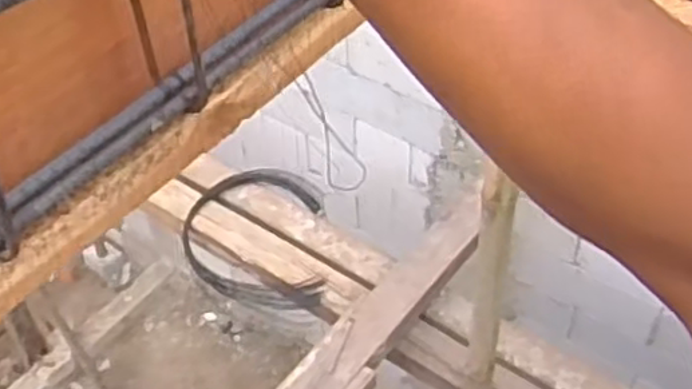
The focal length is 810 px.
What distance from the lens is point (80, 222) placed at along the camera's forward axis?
481 millimetres

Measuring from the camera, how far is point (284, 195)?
2.345 meters

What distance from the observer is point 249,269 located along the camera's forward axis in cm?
224.2

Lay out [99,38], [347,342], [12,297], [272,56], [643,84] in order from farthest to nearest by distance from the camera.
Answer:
[347,342] > [272,56] > [99,38] > [12,297] > [643,84]

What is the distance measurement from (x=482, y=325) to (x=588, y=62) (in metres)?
1.439

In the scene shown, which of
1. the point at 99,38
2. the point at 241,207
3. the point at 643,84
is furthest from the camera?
the point at 241,207

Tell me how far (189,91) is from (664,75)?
1.101ft

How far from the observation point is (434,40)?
0.868 ft

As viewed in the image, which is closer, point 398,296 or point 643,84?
point 643,84

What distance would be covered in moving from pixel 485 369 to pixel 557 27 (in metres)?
1.525

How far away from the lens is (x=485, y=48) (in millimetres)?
258

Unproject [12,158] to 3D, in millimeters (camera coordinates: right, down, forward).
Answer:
(-193, -22, 495)

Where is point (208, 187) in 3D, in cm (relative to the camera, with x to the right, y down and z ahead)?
(-37.9, -2.0, 230.8)

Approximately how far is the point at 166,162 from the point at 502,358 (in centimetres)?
154.6

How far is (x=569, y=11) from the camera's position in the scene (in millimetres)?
251

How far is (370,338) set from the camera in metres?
1.936

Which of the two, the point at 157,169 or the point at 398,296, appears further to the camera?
the point at 398,296

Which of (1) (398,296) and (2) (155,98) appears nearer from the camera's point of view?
(2) (155,98)

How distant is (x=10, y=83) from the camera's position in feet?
1.559

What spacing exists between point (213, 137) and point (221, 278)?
1762 mm

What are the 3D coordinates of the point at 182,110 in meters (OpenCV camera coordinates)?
(-0.101, -0.053, 0.517)

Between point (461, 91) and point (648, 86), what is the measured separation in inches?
2.43

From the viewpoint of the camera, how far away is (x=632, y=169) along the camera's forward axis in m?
0.252
